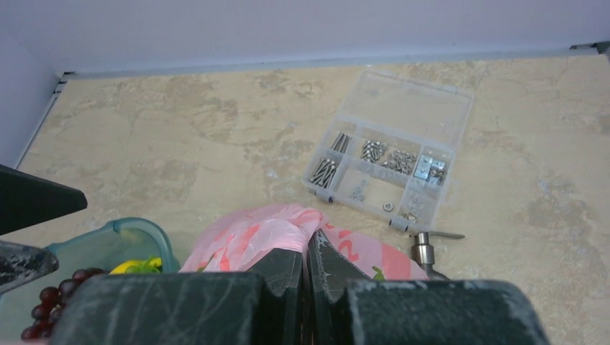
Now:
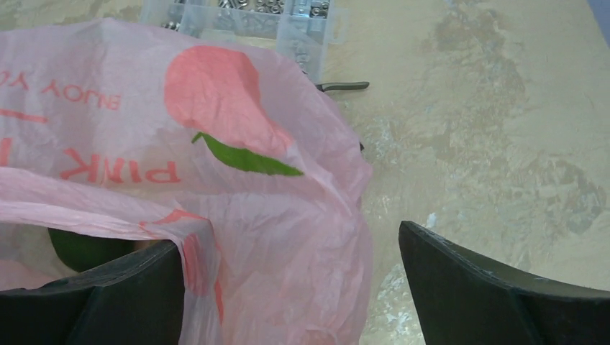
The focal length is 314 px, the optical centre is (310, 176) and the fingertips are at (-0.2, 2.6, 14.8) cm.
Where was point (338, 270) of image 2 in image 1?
out of view
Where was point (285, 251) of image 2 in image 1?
out of view
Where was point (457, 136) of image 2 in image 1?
[536, 301]
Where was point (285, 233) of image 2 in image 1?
out of view
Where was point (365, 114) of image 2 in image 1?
[459, 261]
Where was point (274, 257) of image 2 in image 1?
out of view
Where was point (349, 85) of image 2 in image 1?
[449, 235]
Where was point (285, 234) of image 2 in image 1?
out of view
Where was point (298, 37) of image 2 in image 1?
[416, 189]
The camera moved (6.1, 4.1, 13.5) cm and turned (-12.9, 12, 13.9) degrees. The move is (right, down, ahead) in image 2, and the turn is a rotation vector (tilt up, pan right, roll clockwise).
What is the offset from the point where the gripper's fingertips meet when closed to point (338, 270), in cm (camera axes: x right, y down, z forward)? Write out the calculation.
Match in image 1: out of view, so can't triangulate
Depth ≈ 15.2 cm
Right of the camera = (x - centre x) · depth / focal length = (338 - 310) · 15.2 / 314 = 1.4 cm
Down from the camera = (y - centre y) · depth / focal length = (270 - 176) · 15.2 / 314 = 4.6 cm
From the fingertips = (right, down, depth) - fingertips = (1.4, 4.6, 15.2) - (-0.2, 2.6, 14.8) = (1.6, 2.0, 0.4) cm
Would the fingertips close on that exact spot? maybe
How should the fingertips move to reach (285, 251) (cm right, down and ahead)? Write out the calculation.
Match in image 1: out of view, so can't triangulate
Depth ≈ 15.4 cm
Right of the camera = (x - centre x) · depth / focal length = (285 - 310) · 15.4 / 314 = -1.2 cm
Down from the camera = (y - centre y) · depth / focal length = (251 - 176) · 15.4 / 314 = 3.7 cm
From the fingertips = (right, down, depth) - fingertips = (-1.2, 3.7, 15.4) - (-0.2, 2.6, 14.8) = (-1.0, 1.1, 0.6) cm
Would the fingertips close on that exact spot? maybe
